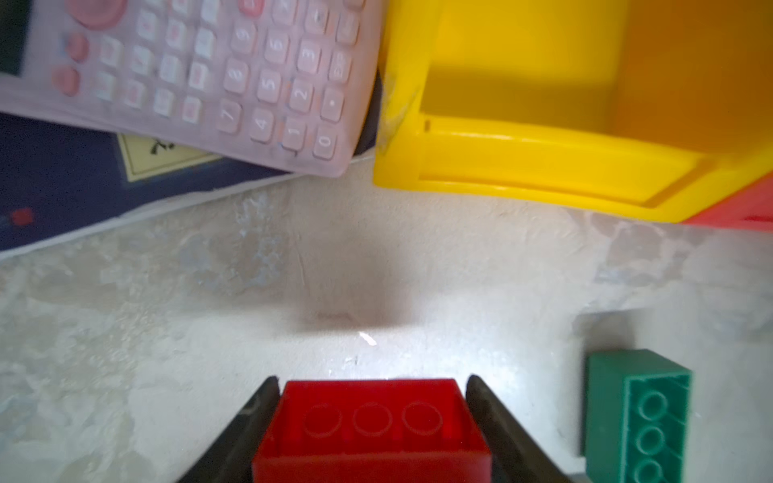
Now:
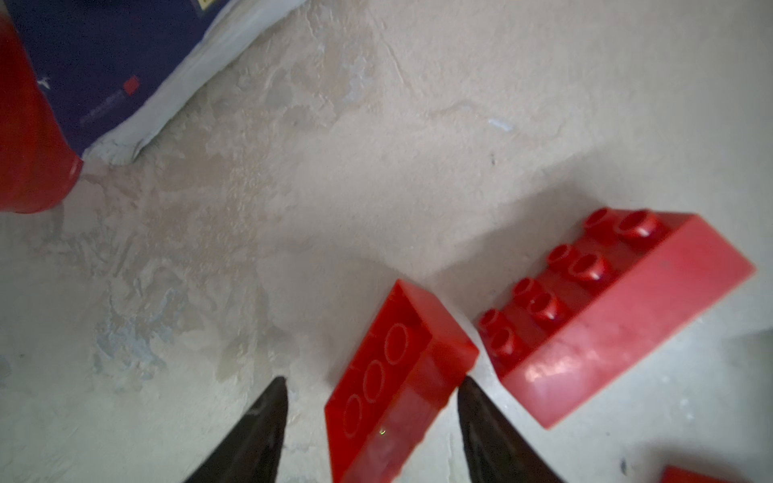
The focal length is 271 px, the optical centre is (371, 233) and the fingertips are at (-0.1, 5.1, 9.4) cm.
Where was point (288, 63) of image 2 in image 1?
[208, 232]
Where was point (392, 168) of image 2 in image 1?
[280, 345]
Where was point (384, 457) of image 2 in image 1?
out of view
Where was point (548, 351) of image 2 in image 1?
out of view
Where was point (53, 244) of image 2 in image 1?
out of view
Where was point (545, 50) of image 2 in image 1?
[406, 299]
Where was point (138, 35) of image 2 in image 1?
[44, 174]
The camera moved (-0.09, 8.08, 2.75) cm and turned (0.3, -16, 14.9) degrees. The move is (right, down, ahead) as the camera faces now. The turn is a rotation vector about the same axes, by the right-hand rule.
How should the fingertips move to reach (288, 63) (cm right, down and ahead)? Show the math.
Match in image 1: (208, 232)
Lens distortion: small
Without the rotation = (208, 232) rotated by (-0.3, 16, -14.9) degrees = (302, 262)
Shift in y = 262 − 63 = 199 px
Pixels from centre = 262 − 233 = 29 px
Depth = (focal length × move down − pixels from centre × move ahead) / shift = (271 × 8.08 − 29 × 2.75) / 199 = (2189.68 − 79.75) / 199 = 2109.93 / 199 = 10.6 cm
Right of the camera ≈ -3.2 cm
Down from the camera ≈ -6.2 cm
Offset = (right, down, depth) − fingertips = (-3.2, -6.2, 10.6) − (-0.1, 5.1, 9.4) = (-3.1, -11.3, 1.2) cm
Between the fingers? no
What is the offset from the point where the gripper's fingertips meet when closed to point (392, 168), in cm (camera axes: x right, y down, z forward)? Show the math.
Match in image 1: (280, 345)
Lens distortion: small
Without the rotation = (280, 345) rotated by (-0.3, 16, -14.9) degrees = (388, 352)
Shift in y = 352 − 168 = 184 px
Pixels from centre = 352 − 233 = 119 px
Depth = (focal length × move down − pixels from centre × move ahead) / shift = (271 × 8.08 − 119 × 2.75) / 184 = (2189.68 − 327.25) / 184 = 1862.43 / 184 = 10.1 cm
Right of the camera = (x − centre x) × depth / focal length = (392 − 371) × 10.1 / 271 = 0.8 cm
Down from the camera = (y − centre y) × depth / focal length = (168 − 233) × 10.1 / 271 = -2.4 cm
Offset = (right, down, depth) − fingertips = (0.8, -2.4, 10.1) − (-0.1, 5.1, 9.4) = (0.9, -7.5, 0.7) cm
Between the fingers? no
